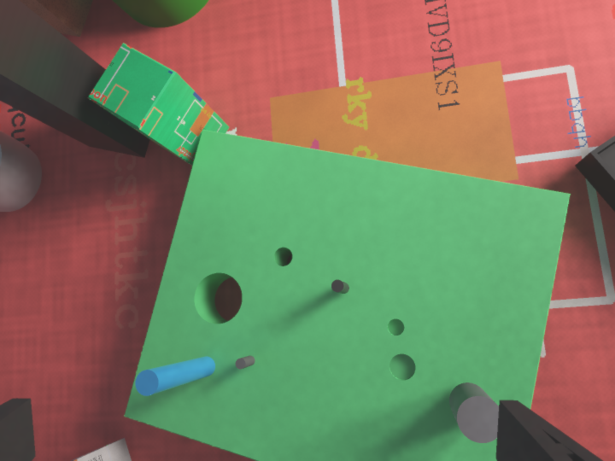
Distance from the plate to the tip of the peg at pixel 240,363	1.5 cm
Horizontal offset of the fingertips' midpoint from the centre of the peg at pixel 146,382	6.7 cm
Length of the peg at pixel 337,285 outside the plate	2.2 cm
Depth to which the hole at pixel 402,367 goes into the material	0.3 cm
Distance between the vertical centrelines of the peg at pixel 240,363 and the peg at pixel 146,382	2.3 cm
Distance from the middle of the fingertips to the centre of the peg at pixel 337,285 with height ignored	3.8 cm
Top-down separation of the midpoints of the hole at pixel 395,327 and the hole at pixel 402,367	1.8 cm
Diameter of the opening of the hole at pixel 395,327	0.8 cm
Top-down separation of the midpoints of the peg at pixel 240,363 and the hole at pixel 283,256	5.4 cm
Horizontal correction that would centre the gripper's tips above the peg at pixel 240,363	4.4 cm
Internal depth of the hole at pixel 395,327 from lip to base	0.3 cm
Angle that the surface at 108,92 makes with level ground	0 degrees
